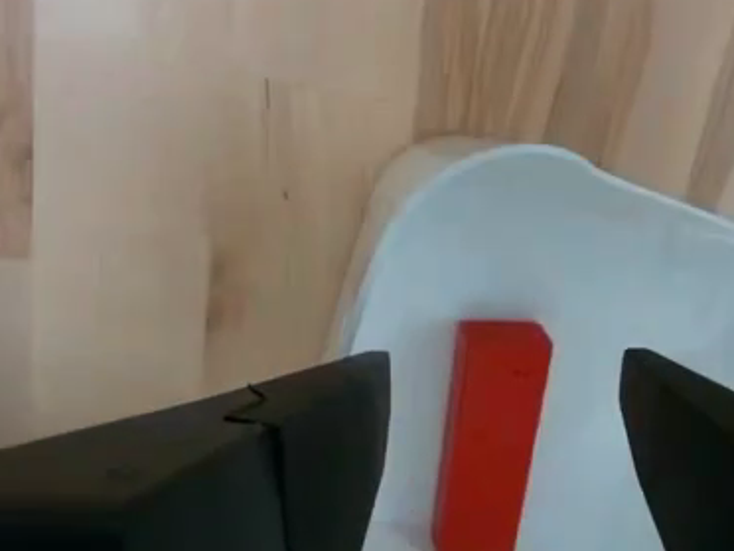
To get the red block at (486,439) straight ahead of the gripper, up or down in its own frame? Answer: down
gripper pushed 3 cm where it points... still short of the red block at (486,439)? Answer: yes
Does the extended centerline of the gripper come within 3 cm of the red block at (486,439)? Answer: no
